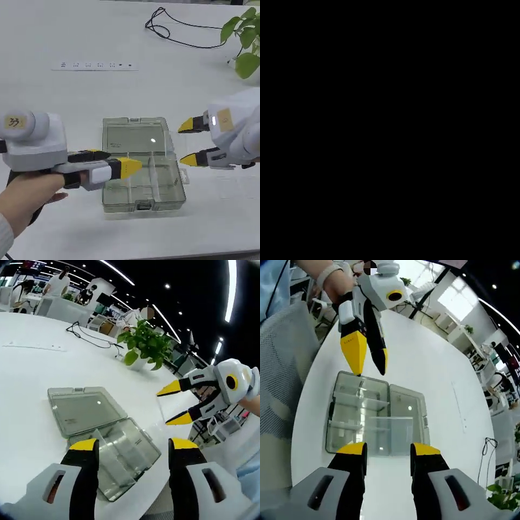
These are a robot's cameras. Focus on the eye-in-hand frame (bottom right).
How far back from the lens is point (353, 341) in m?
0.110 m
For point (448, 318) and point (441, 370), whose distance to the camera is larger?
point (448, 318)
what is distance between point (395, 410) and point (448, 318)
In m, please.
4.710 m
Point (344, 393) is how far from the camera in m?
0.249 m
